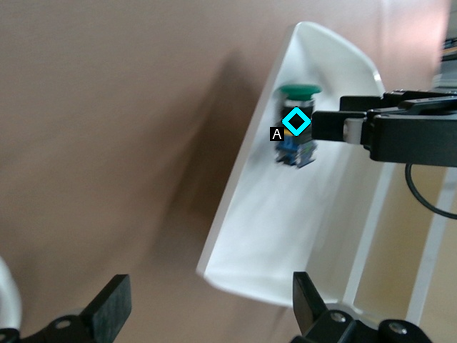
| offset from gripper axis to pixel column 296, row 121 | right: 74 mm / up: 104 mm |
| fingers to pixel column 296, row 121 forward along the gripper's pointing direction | 113 mm |
